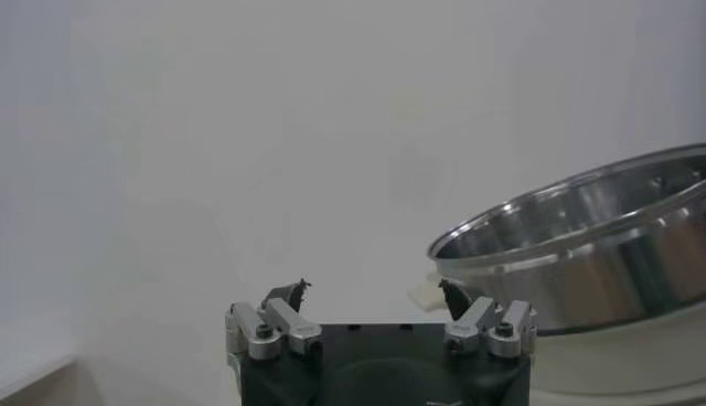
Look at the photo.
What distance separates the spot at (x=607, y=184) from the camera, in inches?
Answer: 17.7
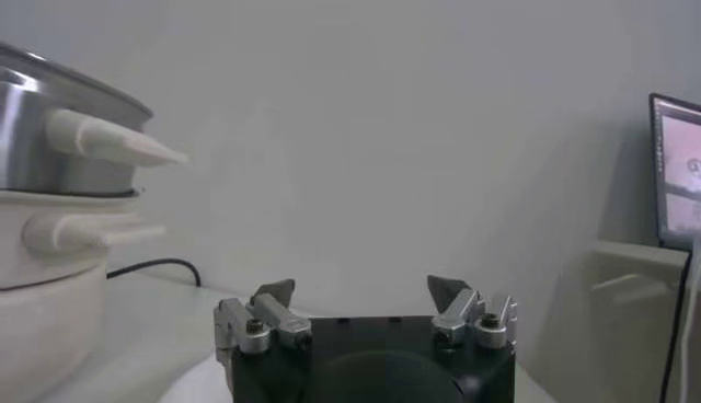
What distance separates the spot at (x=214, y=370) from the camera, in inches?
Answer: 12.1
